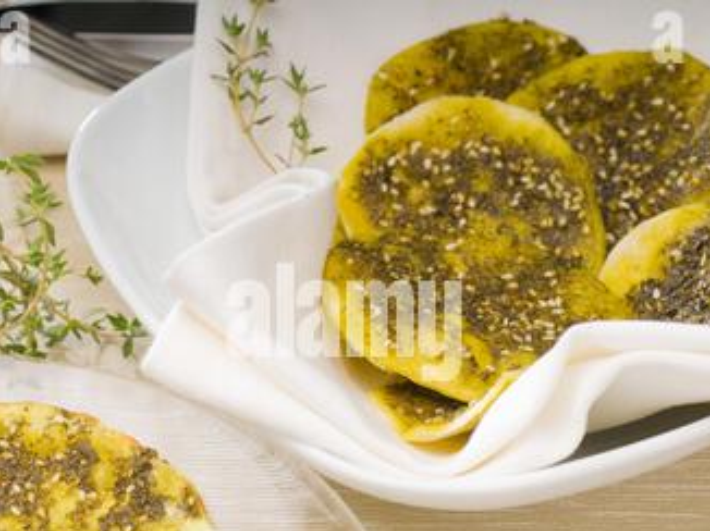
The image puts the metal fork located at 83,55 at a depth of 1107 mm.
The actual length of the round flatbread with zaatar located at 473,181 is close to 99 mm.
